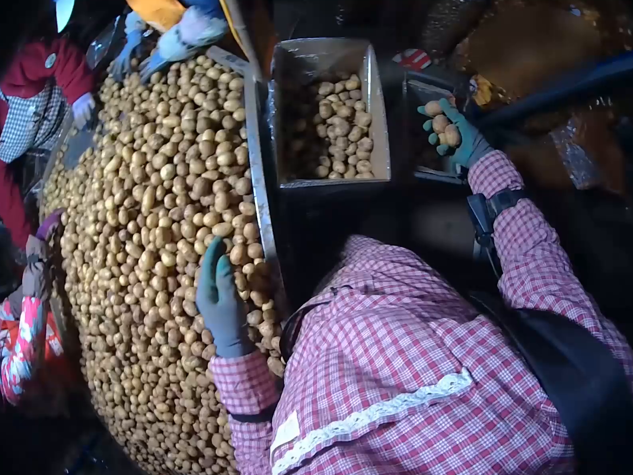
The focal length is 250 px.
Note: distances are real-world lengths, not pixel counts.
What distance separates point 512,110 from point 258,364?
1.44m

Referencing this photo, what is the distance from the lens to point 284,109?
24.35 inches

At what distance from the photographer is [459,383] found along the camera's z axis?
4.46 inches

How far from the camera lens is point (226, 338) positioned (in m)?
0.31

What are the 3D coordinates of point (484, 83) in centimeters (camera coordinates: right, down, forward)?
(83.5, -81.2, 85.6)

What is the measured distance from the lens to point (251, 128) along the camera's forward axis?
469 mm

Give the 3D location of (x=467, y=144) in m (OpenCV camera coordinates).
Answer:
(0.267, -0.172, 0.360)

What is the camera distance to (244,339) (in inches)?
12.56

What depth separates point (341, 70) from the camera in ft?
2.06

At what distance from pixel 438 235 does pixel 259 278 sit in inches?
45.15

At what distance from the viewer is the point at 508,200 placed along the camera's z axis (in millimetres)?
298

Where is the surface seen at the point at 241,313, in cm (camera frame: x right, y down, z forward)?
(-10.6, 10.5, 32.3)

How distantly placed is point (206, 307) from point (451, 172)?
0.69m

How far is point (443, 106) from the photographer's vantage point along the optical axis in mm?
368

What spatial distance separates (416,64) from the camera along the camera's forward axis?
44.52 inches

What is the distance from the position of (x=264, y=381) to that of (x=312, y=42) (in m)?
0.72
